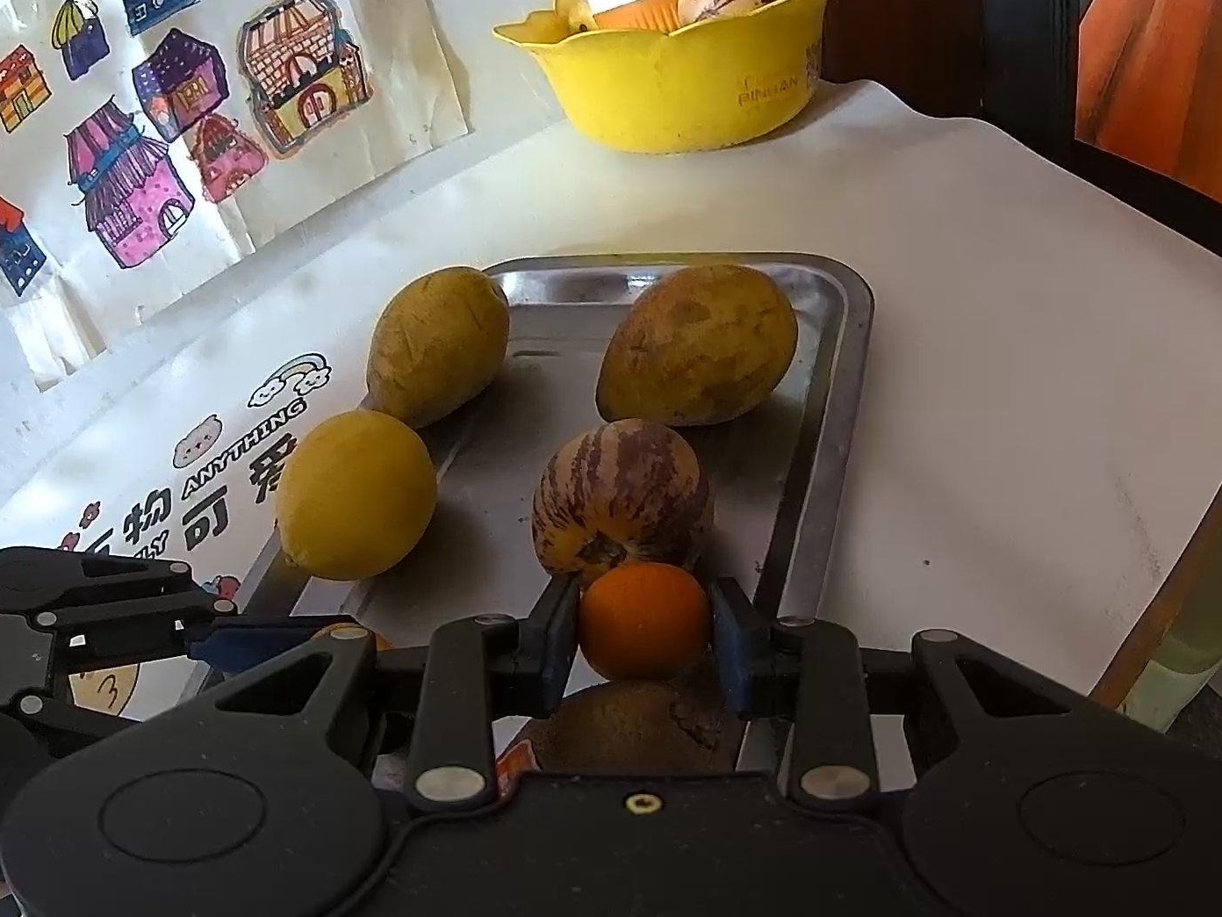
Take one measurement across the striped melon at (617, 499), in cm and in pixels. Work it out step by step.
Real size ≈ 4.9 cm
Edges: (533, 516), (707, 483)
Size in the image = √((707 - 533)² + (516 - 483)²) = 177 px
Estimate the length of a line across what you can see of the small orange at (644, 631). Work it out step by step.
Real size ≈ 2.4 cm
Edges: (643, 562), (645, 679)
Size in the image = √((645 - 643)² + (679 - 562)²) = 117 px
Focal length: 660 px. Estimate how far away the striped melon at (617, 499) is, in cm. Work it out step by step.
Depth = focal length × real size / size in the image = 660 × 4.9 / 177 = 18.3 cm
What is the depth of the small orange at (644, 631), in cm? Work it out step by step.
Depth = focal length × real size / size in the image = 660 × 2.4 / 117 = 13.5 cm
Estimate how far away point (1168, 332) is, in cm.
21.3
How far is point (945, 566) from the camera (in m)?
0.18
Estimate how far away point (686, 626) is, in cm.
12.6
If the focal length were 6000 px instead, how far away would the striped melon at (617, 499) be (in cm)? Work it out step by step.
Depth = focal length × real size / size in the image = 6000 × 4.9 / 177 = 166.1 cm
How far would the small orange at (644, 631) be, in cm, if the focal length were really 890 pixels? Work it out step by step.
Depth = focal length × real size / size in the image = 890 × 2.4 / 117 = 18.3 cm
